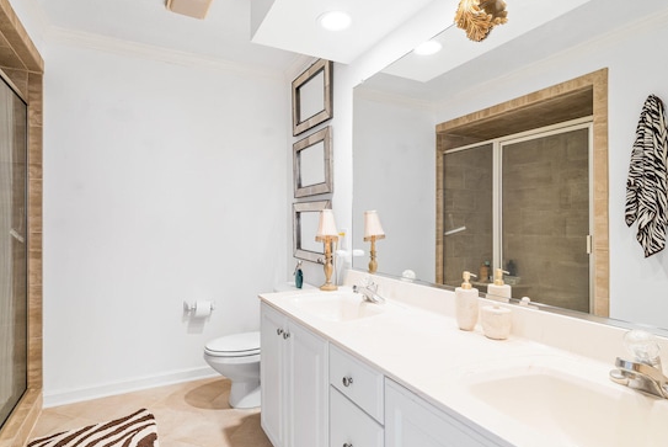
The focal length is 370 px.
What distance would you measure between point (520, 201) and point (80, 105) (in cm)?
261

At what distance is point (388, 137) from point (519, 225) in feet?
2.78

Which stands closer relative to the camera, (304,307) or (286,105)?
(304,307)

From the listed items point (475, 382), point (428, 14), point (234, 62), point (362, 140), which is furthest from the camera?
point (234, 62)

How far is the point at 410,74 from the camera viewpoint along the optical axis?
1795mm

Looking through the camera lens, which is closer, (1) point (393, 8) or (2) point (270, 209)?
(1) point (393, 8)

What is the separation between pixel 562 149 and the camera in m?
1.19

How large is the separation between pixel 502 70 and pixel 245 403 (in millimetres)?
2255

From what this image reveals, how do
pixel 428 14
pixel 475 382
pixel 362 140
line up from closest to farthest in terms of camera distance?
pixel 475 382
pixel 428 14
pixel 362 140

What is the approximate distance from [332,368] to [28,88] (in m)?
2.47

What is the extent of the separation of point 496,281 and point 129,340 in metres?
2.37

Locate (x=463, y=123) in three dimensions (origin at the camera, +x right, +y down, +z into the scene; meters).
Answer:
(0.53, -0.41, 1.55)

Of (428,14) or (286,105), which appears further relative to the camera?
(286,105)

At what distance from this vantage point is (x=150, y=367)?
99.8 inches

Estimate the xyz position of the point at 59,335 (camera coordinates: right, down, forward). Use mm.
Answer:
(-1779, 725, 2271)

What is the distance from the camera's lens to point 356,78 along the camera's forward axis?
84.8 inches

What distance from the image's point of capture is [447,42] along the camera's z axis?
160 cm

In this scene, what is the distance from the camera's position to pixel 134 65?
249 cm

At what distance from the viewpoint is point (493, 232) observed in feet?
4.64

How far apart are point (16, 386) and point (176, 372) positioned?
92 centimetres

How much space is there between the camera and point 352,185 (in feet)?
7.08

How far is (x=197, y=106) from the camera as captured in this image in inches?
106

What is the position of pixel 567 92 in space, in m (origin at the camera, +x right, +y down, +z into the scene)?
(0.71, -0.40, 1.16)
